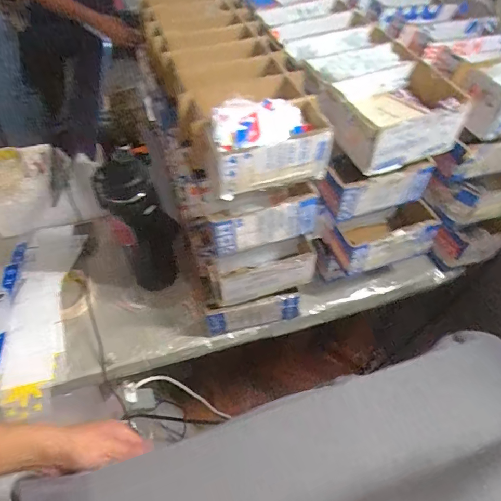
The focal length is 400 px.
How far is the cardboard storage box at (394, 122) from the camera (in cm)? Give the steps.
Edges: (317, 100), (464, 122)
True size ≈ 21.7 cm
Size in pixels = sqrt((464 - 317)^2 + (122 - 100)^2) = 149 px
Distance = focal length * true size / size in pixels = 400 * 21.7 / 149 = 58.3 cm
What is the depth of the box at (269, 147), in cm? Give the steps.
Edges: (206, 139), (333, 139)
True size ≈ 16.8 cm
Size in pixels = 333 - 206 = 127 px
Distance = focal length * true size / size in pixels = 400 * 16.8 / 127 = 52.9 cm
